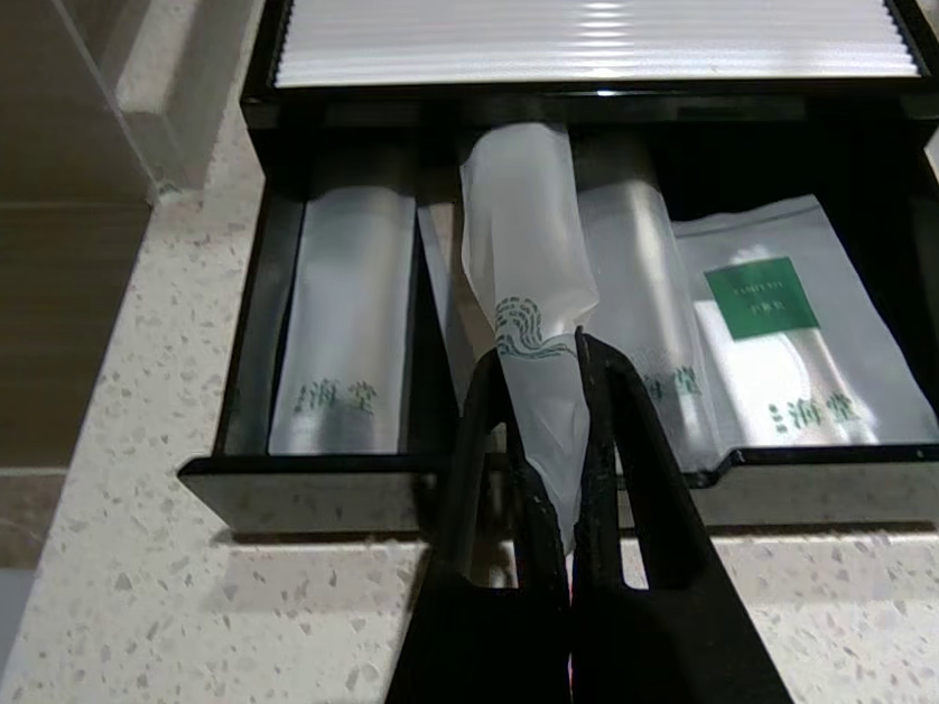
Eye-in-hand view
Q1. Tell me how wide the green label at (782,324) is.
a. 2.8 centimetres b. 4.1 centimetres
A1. a. 2.8 centimetres

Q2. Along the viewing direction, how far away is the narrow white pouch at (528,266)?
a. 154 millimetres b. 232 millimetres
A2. a. 154 millimetres

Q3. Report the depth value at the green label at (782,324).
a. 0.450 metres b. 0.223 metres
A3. b. 0.223 metres

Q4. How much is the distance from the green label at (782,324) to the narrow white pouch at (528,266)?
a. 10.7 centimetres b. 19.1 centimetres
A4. a. 10.7 centimetres

